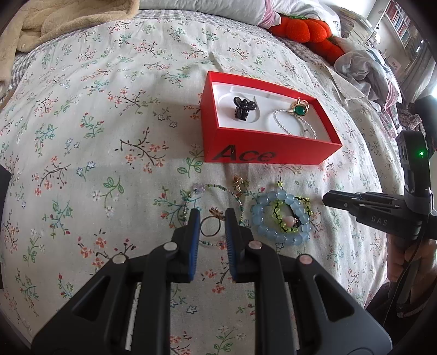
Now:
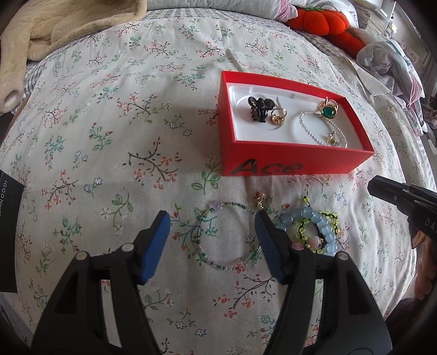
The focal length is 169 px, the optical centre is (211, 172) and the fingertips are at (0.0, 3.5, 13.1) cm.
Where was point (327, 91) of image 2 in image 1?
[300, 93]
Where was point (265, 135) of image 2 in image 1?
[243, 127]
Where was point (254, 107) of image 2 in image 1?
[238, 106]
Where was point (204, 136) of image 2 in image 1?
[188, 128]
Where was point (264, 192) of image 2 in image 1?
[242, 177]
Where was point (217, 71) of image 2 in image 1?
[201, 71]
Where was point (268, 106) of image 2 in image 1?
[250, 106]
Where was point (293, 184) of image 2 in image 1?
[268, 171]
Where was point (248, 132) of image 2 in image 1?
[228, 124]
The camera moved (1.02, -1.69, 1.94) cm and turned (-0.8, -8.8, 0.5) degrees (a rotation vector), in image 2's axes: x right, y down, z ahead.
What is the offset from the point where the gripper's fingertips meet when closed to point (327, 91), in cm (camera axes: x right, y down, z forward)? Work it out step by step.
Match in image 1: (300, 93)
Lens distortion: too large to triangulate
Estimated depth ≈ 15.6 cm
Right of the camera ≈ 14.5 cm
Down from the camera ≈ -10.2 cm
From the fingertips = (right, down, depth) - fingertips = (14.5, -10.2, 15.6) - (0.0, 3.5, 13.1) = (14.5, -13.7, 2.5) cm
Would the fingertips close on that exact spot? no
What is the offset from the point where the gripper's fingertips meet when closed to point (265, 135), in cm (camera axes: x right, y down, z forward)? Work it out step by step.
Match in image 1: (243, 127)
Lens distortion: small
Without the rotation = (243, 127) rotated by (0.8, 8.8, -0.5) degrees = (271, 122)
Shift in y = 122 - 135 = -13 px
Pixels from centre = 122 - 172 = -50 px
Depth = (focal length × move down - pixels from centre × move ahead) / shift = (169 × (-1.69) - (-50) × 1.94) / (-13) = (-285.61 - (-97)) / (-13) = -188.61 / (-13) = 14.5 cm
Right of the camera ≈ 4.9 cm
Down from the camera ≈ -3.3 cm
From the fingertips = (right, down, depth) - fingertips = (4.9, -3.3, 14.5) - (0.0, 3.5, 13.1) = (4.9, -6.8, 1.4) cm
Would the fingertips close on that exact spot? no
